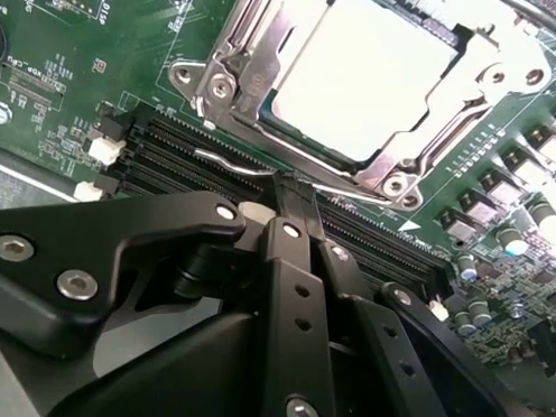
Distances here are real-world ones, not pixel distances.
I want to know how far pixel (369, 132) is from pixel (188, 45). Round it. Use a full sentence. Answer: Measured in 3D, the distance from pixel (369, 132) to pixel (188, 45) is 6 cm.
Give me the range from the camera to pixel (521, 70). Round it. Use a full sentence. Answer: Measured from the camera, pixel (521, 70) is 14 cm away.
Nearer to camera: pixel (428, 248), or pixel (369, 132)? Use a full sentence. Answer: Depth-wise, of pixel (428, 248) and pixel (369, 132), the nearer is pixel (369, 132).
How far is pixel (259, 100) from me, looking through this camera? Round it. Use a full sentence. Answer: Seen from the camera, pixel (259, 100) lies at a depth of 14 cm.
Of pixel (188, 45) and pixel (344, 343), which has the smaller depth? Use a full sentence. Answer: Weighing pixel (188, 45) against pixel (344, 343) for camera distance, the nearer is pixel (344, 343).
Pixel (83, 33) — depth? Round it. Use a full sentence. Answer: Along the camera's viewing axis, pixel (83, 33) is 14 cm out.
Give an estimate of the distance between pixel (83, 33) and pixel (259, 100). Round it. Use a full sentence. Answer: A string stretched from pixel (83, 33) to pixel (259, 100) would measure 6 cm.
